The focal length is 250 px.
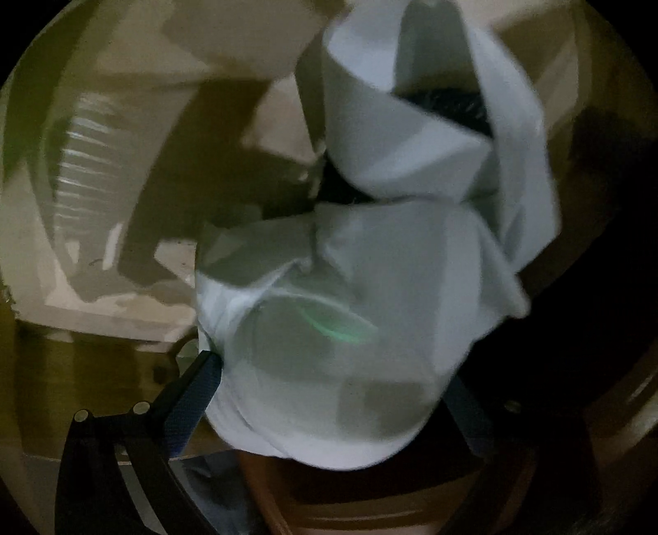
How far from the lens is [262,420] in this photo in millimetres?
98

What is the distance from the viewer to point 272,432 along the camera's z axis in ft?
0.319

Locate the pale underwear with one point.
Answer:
[370,309]
